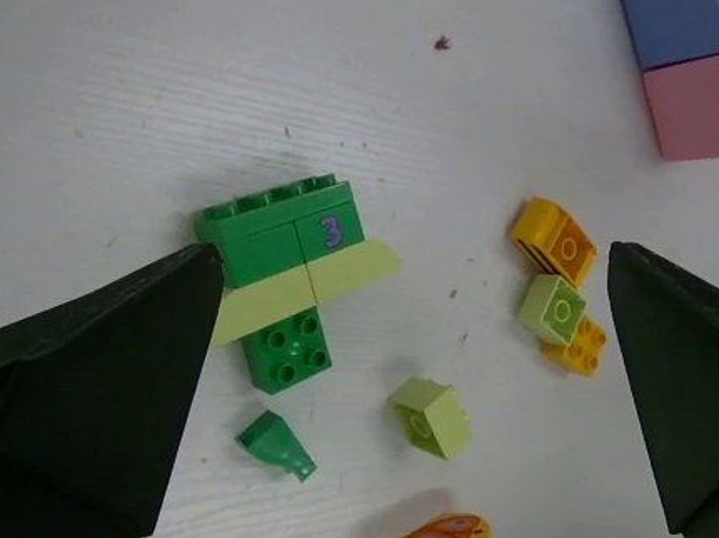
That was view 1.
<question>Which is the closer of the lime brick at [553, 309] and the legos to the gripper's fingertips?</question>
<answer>legos</answer>
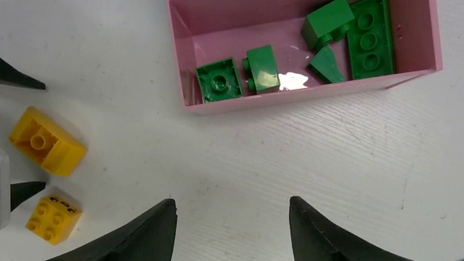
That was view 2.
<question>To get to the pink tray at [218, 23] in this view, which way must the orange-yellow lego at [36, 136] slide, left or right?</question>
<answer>right</answer>
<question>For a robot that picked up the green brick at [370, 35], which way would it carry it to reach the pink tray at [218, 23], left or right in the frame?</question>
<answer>left</answer>
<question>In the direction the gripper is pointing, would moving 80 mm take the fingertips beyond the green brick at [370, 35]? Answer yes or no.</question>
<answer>no</answer>
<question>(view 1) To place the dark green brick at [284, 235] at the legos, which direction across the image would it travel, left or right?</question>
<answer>right</answer>
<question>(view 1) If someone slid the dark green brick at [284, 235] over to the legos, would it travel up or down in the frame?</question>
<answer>down</answer>
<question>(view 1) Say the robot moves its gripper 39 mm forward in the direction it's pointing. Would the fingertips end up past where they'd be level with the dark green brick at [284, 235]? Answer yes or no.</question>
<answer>no</answer>
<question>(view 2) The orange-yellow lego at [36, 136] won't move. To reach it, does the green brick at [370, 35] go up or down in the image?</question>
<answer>down</answer>
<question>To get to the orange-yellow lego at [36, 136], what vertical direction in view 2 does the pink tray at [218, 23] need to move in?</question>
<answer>down</answer>
